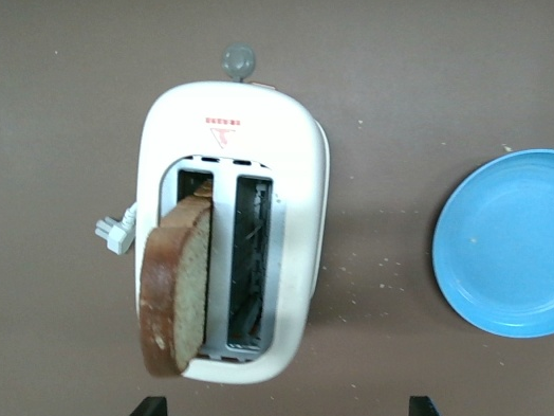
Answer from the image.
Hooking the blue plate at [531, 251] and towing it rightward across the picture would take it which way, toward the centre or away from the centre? Away from the centre.
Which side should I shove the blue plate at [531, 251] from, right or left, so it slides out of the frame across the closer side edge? Left.
